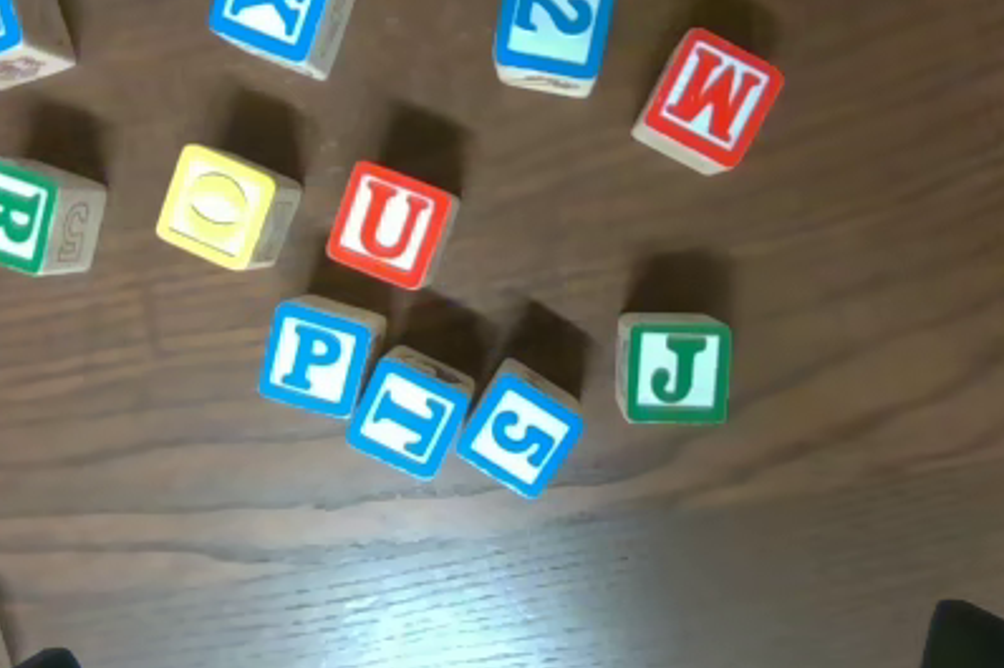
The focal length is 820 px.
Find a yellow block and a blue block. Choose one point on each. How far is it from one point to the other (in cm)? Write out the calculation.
Yellow block: at (220, 195), depth ≈ 24.2 cm
Blue block: at (523, 432), depth ≈ 25.0 cm
Difference in the image plane ≈ 11.4 cm
Depth difference = 25.0 − 24.2 = 0.8 cm
Total distance = √(difference in the image plane² + depth difference²) = √(11.4² + 0.8²) = 11.4 cm
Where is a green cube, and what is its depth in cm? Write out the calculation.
Position in the image: (674, 346)
Edge pixels: (619, 367), (730, 372)
Apparent size = √((730 − 619)² + (372 − 367)²) = 111 px
Actual size ≈ 3.3 cm
Depth = focal length × actual size / apparent size = 820 × 3.3 / 111 = 24.4 cm
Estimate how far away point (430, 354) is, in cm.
27.8
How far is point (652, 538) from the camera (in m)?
0.285
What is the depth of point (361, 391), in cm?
25.5
